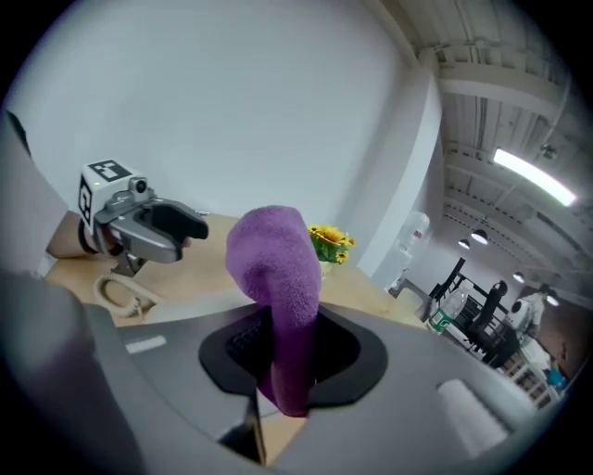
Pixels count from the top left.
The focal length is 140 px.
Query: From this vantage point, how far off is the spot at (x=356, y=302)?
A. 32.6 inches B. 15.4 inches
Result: B
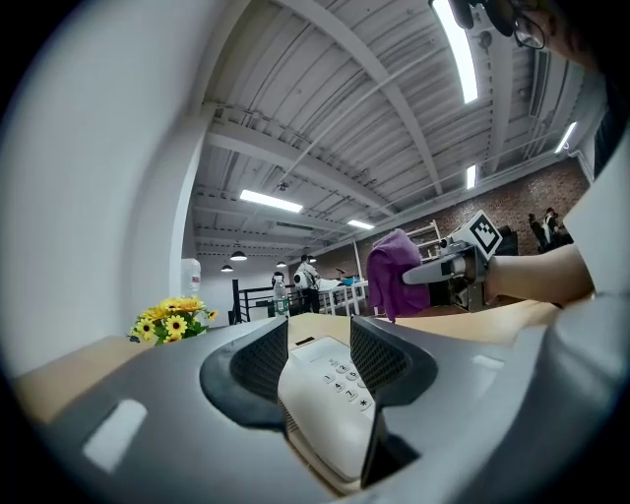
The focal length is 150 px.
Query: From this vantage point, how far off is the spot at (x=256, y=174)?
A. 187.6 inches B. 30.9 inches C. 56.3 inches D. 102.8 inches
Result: D
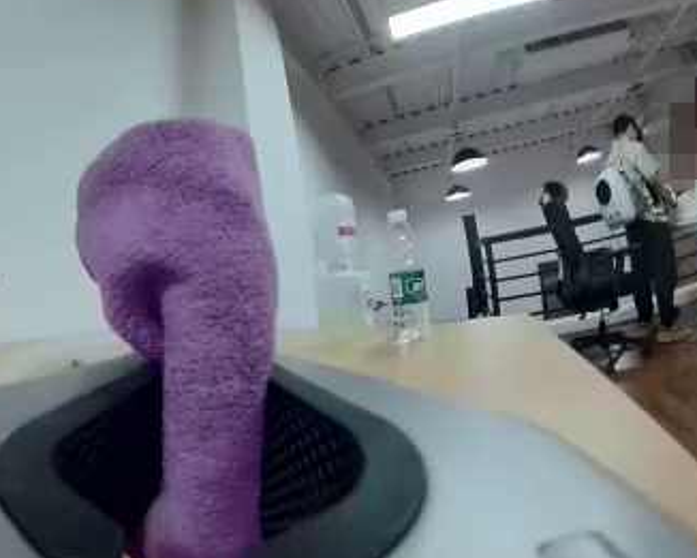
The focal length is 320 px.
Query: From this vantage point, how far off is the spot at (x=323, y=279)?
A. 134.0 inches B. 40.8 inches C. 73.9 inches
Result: C
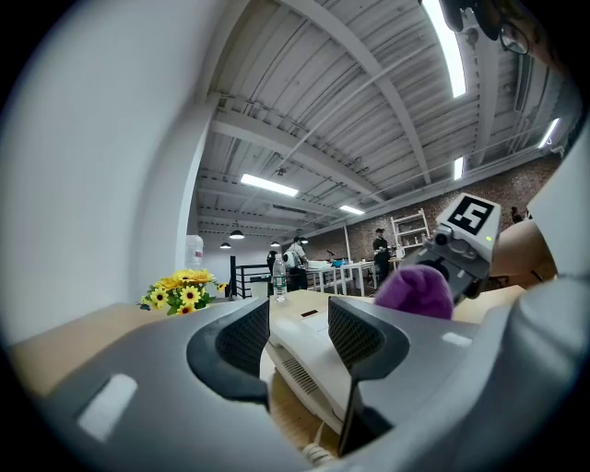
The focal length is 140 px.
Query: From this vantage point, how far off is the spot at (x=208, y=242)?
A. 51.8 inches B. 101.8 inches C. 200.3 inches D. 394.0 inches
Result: C
